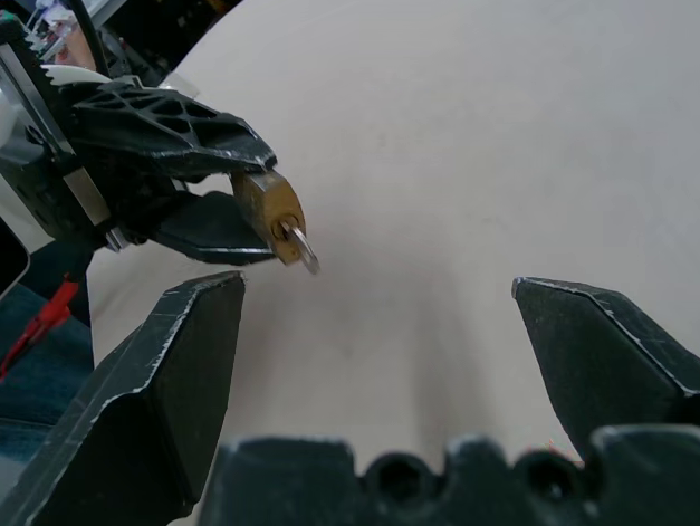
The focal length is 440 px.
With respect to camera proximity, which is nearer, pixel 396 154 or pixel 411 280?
pixel 411 280

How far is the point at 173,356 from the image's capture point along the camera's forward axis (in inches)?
2.48

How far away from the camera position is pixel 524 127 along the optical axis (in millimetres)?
204

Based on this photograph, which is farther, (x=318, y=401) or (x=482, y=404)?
(x=318, y=401)

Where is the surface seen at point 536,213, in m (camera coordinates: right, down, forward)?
(0.074, -0.020, 0.175)

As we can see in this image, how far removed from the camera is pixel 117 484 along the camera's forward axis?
0.056 m

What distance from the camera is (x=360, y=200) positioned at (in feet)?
0.771

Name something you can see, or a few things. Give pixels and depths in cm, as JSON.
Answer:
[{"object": "padlock", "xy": [272, 214], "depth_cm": 11.6}]

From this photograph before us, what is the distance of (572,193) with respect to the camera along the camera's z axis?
0.172 metres

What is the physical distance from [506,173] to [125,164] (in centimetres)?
15.1

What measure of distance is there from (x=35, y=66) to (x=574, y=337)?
156 millimetres

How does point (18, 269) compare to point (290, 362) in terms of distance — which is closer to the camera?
point (18, 269)

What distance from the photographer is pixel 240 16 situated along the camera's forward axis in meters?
0.571

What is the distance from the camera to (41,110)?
12.6 cm

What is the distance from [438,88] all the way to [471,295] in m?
0.144

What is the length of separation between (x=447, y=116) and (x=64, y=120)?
17.9 centimetres

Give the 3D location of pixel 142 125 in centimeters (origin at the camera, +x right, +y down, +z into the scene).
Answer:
(-5.9, -3.9, 12.4)

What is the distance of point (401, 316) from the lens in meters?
0.182
